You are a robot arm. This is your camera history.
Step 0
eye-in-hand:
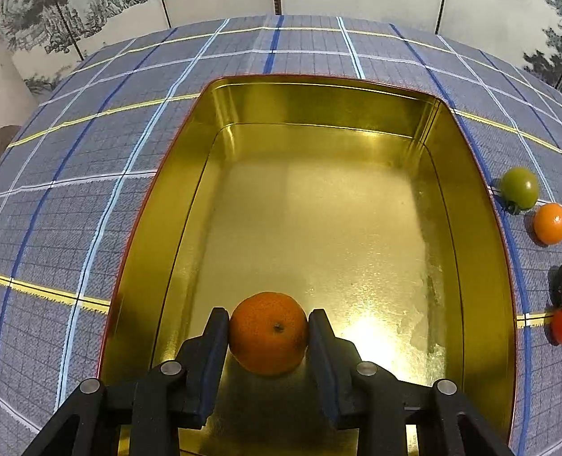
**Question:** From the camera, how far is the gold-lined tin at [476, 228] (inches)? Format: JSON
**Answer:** {"value_in": 5.4}

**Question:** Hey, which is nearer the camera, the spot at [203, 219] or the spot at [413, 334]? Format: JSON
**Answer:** {"value": "spot at [413, 334]"}

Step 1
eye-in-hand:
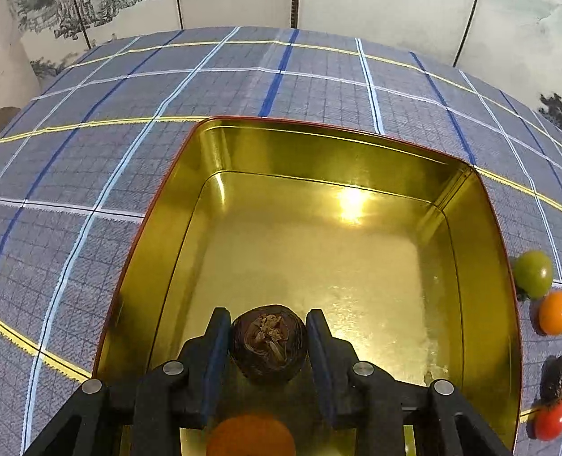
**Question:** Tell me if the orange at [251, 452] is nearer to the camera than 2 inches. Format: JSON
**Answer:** {"value": false}

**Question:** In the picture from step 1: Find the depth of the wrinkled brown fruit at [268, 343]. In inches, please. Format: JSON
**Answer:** {"value_in": 4.1}

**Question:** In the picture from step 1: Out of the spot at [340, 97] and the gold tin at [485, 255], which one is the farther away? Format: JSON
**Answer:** {"value": "spot at [340, 97]"}

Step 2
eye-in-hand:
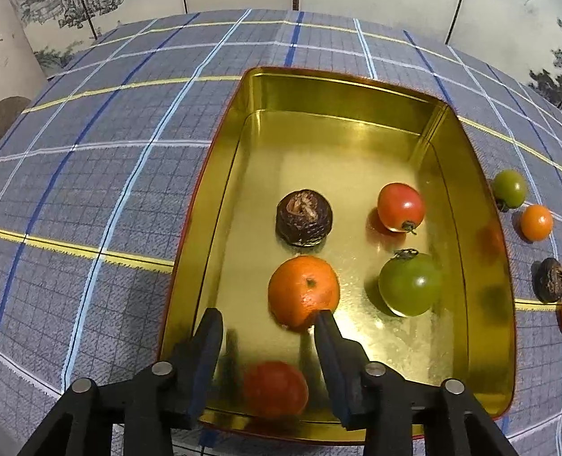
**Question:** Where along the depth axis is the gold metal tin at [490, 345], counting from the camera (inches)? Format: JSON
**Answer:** {"value_in": 4.6}

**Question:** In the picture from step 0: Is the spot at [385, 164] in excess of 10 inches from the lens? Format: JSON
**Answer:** {"value": false}

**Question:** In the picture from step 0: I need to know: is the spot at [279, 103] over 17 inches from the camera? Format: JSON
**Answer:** {"value": false}

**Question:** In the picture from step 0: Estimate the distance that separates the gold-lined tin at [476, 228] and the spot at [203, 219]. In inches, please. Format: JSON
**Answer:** {"value_in": 6.8}

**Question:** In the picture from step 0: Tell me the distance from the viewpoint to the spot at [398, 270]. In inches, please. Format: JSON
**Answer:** {"value_in": 5.9}

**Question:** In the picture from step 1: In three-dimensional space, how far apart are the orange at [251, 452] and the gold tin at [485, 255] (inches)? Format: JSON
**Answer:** {"value_in": 6.0}

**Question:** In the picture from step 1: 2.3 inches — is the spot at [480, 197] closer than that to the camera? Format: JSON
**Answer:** {"value": false}

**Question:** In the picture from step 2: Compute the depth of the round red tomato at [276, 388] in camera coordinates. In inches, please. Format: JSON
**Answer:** {"value_in": 4.2}

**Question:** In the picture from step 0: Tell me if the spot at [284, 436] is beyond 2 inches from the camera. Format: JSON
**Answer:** {"value": true}

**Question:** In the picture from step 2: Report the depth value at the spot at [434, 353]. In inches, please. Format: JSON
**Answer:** {"value_in": 5.5}

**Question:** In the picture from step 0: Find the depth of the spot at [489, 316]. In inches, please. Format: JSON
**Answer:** {"value_in": 4.5}

